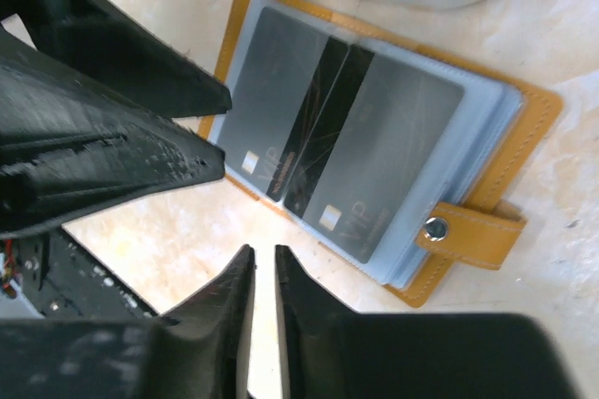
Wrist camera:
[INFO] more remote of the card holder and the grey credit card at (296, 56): The grey credit card.
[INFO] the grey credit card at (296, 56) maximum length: 8.4 cm.
